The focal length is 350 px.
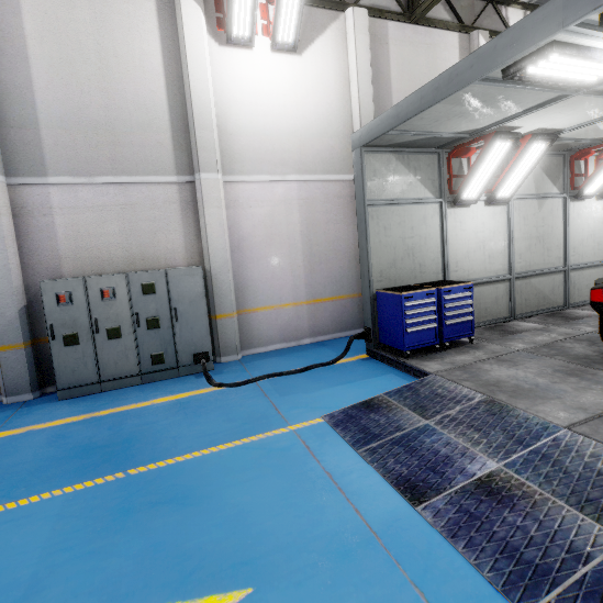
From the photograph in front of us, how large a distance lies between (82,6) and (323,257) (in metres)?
6.93

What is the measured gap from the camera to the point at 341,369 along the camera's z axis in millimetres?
6816

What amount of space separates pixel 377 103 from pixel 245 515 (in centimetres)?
934

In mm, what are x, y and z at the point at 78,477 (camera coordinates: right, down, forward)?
(-2539, 1991, 4071)

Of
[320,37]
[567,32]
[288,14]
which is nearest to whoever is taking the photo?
[567,32]

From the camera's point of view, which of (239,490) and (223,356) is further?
(223,356)

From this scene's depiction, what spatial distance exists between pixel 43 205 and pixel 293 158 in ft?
17.2

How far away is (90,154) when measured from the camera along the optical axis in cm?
672

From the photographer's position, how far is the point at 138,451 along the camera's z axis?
14.8ft

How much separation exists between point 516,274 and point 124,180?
9141mm

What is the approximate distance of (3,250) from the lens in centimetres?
622

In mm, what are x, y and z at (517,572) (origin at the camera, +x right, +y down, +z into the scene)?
(1478, 1847, 2498)

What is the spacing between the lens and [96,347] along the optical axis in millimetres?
6567

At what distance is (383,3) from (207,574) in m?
11.7

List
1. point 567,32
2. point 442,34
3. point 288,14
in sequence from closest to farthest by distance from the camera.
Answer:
point 567,32
point 288,14
point 442,34

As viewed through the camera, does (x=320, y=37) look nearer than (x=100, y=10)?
No

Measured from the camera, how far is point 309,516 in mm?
3195

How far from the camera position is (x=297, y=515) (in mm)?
3220

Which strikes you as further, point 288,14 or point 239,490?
point 288,14

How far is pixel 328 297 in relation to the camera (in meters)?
8.95

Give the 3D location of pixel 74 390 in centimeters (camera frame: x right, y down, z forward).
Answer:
(-419, 163, 652)

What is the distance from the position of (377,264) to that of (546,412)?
3803 millimetres

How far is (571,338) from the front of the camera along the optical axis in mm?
6802
